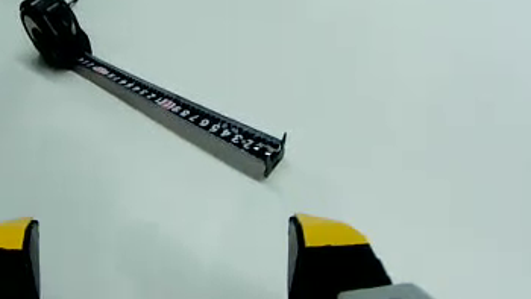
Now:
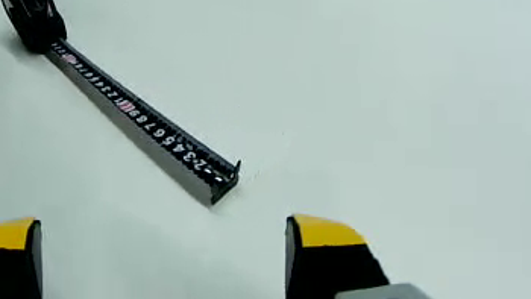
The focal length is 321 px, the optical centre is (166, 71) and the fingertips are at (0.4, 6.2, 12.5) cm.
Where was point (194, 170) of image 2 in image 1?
[244, 149]
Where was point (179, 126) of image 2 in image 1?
[222, 114]
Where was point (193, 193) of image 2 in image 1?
[244, 171]
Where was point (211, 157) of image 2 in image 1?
[257, 135]
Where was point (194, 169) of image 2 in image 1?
[244, 148]
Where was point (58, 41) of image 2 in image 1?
[84, 56]
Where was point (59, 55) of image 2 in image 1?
[89, 68]
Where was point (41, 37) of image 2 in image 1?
[67, 53]
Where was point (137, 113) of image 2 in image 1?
[179, 108]
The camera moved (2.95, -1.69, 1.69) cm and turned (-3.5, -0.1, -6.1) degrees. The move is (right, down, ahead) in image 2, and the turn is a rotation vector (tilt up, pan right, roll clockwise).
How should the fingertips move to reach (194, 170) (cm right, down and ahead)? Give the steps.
Match in image 1: (244, 149)
Lens distortion: small
Without the rotation = (244, 149) rotated by (3.5, 0.1, 6.1) degrees = (236, 136)
Disparity in x = 236 - 194 = 42 px
Pixels from centre = 236 - 166 = 70 px
Depth = (focal length * move right - pixels from centre * move ahead) / disparity = (321 * 2.95 - 70 * 1.69) / 42 = (946.95 - 118.3) / 42 = 828.65 / 42 = 19.7 cm
Right of the camera ~ 1.8 cm
Down from the camera ~ 6.3 cm
From the fingertips = (right, down, depth) - fingertips = (1.8, 6.3, 19.7) - (0.4, 6.2, 12.5) = (1.4, 0.1, 7.2) cm
Is that point where the fingertips would close? no
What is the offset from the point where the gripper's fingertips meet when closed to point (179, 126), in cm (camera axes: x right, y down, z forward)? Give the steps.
Match in image 1: (222, 114)
Lens distortion: small
Without the rotation = (222, 114) rotated by (3.5, 0.1, 6.1) degrees = (218, 100)
Disparity in x = 218 - 179 = 39 px
Pixels from centre = 218 - 166 = 52 px
Depth = (focal length * move right - pixels from centre * move ahead) / disparity = (321 * 2.95 - 52 * 1.69) / 39 = (946.95 - 87.88) / 39 = 859.07 / 39 = 22.0 cm
Right of the camera = (x - centre x) * depth / focal length = (179 - 166) * 22.0 / 321 = 0.9 cm
Down from the camera = (y - centre y) * depth / focal length = (126 - 71) * 22.0 / 321 = 3.8 cm
From the fingertips = (right, down, depth) - fingertips = (0.9, 3.8, 22.0) - (0.4, 6.2, 12.5) = (0.5, -2.4, 9.5) cm
Is that point where the fingertips would close? no
